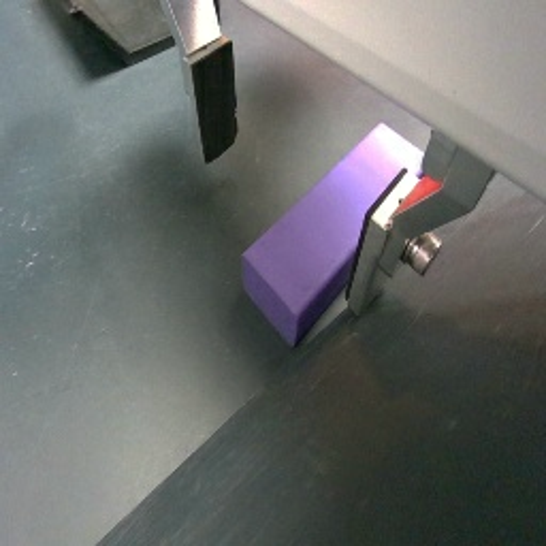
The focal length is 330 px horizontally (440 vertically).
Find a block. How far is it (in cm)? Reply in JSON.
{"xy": [293, 274], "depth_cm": 13.3}
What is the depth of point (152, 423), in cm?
12.7
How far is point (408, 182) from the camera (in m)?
0.109
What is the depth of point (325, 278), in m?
0.133
